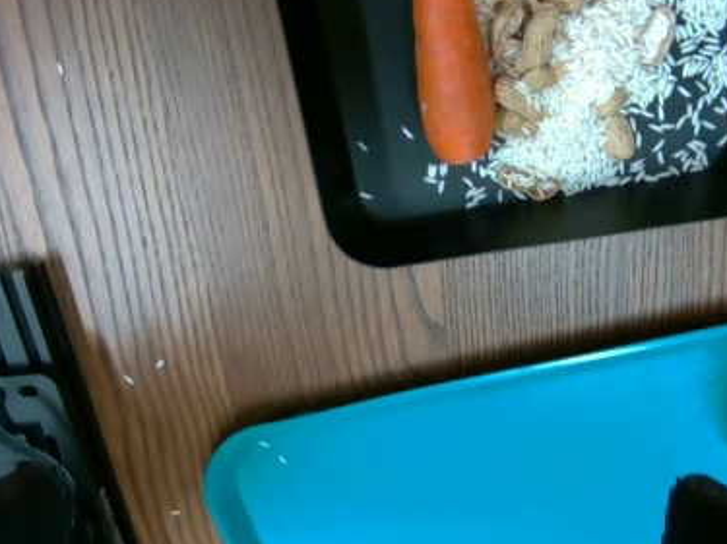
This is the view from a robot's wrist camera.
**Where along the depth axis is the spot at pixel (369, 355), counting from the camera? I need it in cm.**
roughly 33.0 cm

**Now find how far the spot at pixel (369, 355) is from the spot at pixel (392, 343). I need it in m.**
roughly 0.014 m

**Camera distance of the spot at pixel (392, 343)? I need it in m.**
roughly 0.326 m

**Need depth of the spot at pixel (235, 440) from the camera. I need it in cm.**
roughly 34.2 cm

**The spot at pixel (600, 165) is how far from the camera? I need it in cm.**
roughly 27.8 cm

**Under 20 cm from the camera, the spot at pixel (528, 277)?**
no

